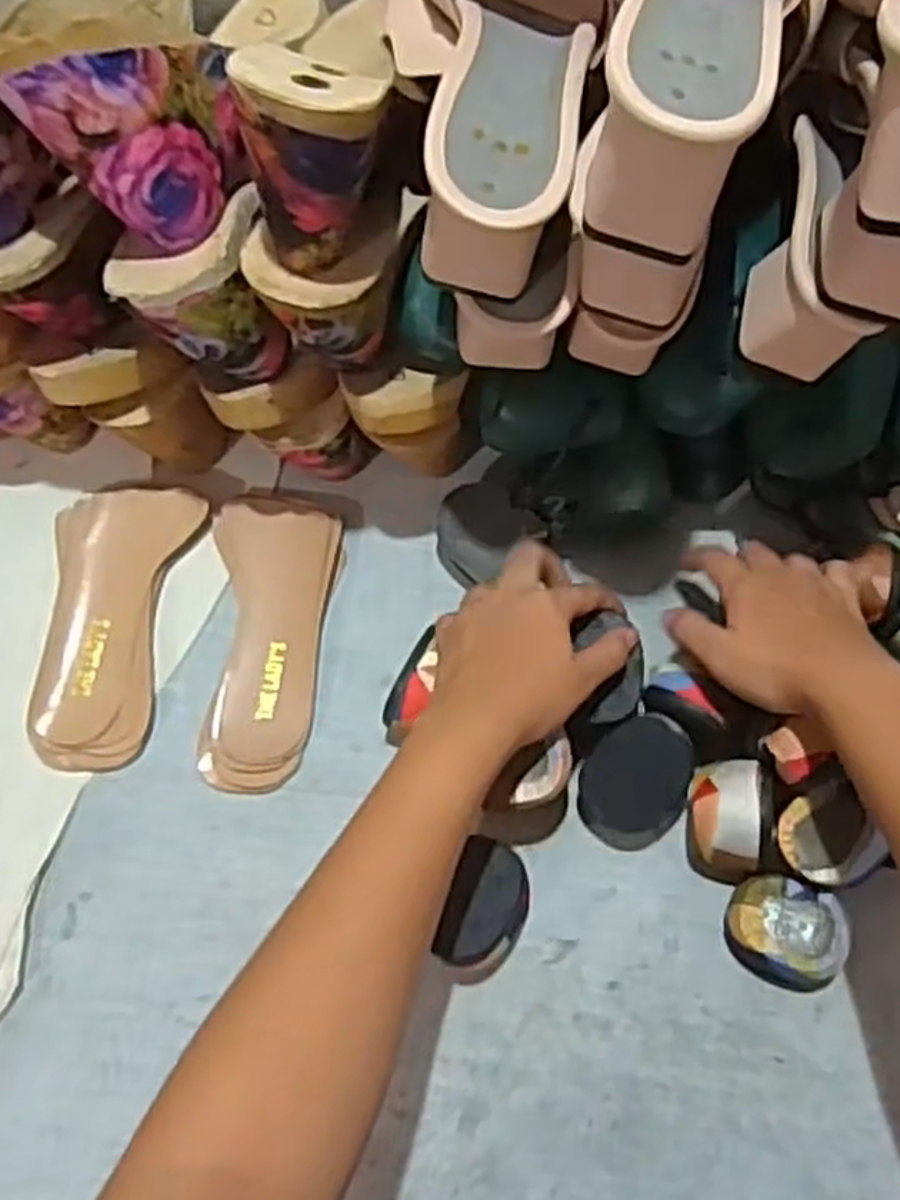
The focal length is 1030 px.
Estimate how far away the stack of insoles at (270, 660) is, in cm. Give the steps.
Opposite edges: (281, 496), (260, 793)
Actual span ≈ 17.3 cm
Span in pixels = √((281 - 260)² + (793 - 496)²) = 298 px
Distance from the camera = focal length × actual span / span in pixels = 1030 × 17.3 / 298 = 59.8 cm
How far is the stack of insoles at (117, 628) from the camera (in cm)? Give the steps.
Opposite edges: (144, 482), (60, 770)
Actual span ≈ 17.1 cm
Span in pixels = √((144 - 60)² + (770 - 482)²) = 300 px
Distance from the camera = focal length × actual span / span in pixels = 1030 × 17.1 / 300 = 58.7 cm
